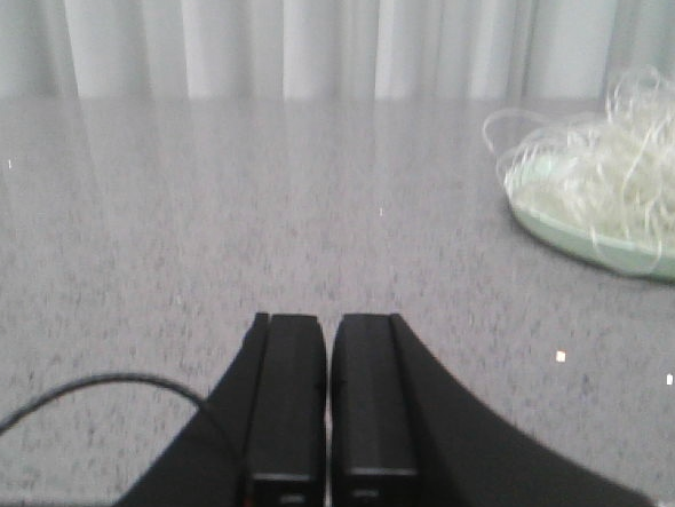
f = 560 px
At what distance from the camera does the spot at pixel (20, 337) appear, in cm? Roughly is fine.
28 cm, roughly.
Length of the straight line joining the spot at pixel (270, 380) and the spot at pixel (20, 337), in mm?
Around 240 mm.
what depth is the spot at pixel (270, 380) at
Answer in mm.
92 mm.
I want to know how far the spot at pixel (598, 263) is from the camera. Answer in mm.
351 mm, roughly.
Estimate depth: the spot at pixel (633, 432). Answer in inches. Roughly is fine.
That's 9 in.
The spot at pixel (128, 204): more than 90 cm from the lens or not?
No
